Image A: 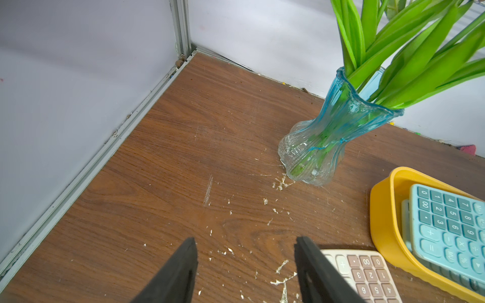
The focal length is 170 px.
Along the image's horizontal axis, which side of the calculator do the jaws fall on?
left

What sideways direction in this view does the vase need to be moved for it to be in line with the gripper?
left

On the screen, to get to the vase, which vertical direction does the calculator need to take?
up

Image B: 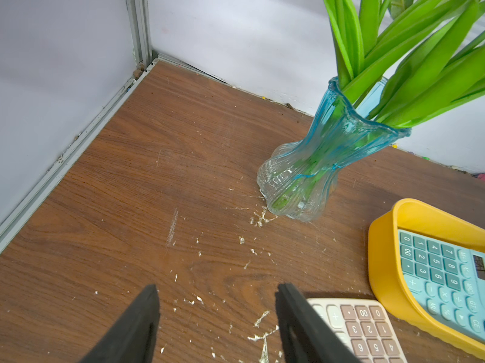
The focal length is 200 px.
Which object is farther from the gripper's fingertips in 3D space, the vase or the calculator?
calculator

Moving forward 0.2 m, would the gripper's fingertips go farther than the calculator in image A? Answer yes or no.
Yes

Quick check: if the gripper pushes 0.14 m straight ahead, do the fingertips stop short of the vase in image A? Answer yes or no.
Yes

